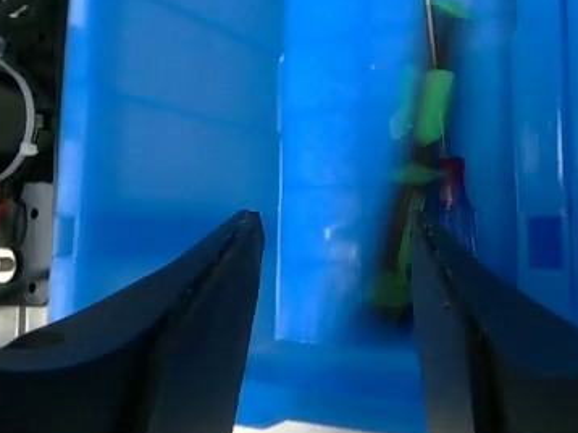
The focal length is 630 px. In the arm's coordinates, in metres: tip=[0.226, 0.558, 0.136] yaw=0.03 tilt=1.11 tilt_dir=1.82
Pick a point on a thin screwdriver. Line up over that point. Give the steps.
Thin screwdriver: at (430, 2)
Where the gripper would land: (461, 243)
Offset right in the picture: about -0.009 m
Offset up in the picture: about 0.099 m
Picture right, in the arm's axes = (cos(yaw), sin(yaw)) = (cos(0.03), sin(0.03)) = (1.000, 0.030)
Picture up, in the arm's axes = (-sin(yaw), cos(yaw)) = (-0.030, 1.000)
Move = offset right * picture right + offset up * picture up = -0.009 * (1.000, 0.030) + 0.099 * (-0.030, 1.000) = (-0.012, 0.099) m
Target = tip + move = (0.226, 0.558) + (-0.012, 0.099) = (0.214, 0.657) m
Length of the move = sqrt((-0.012)^2 + 0.099^2) = 0.100 m
Already lined up (within 0.02 m)? 0.100 >= 0.02, so no
